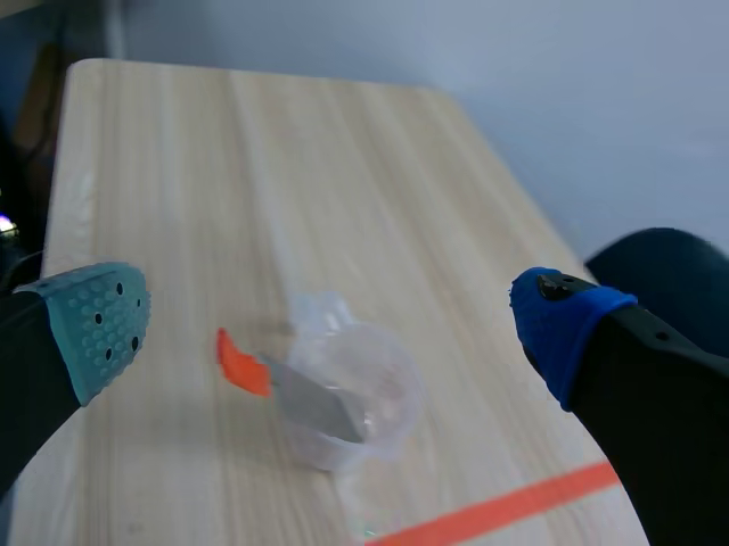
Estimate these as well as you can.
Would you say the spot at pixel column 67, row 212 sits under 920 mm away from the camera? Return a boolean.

true

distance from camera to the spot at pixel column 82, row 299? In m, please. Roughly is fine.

Close to 0.09 m.

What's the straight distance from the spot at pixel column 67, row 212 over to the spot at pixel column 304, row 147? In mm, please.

~286 mm

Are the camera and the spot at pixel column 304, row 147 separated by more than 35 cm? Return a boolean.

true

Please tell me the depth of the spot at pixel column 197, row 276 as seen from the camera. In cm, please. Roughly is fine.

It's roughly 42 cm from the lens.

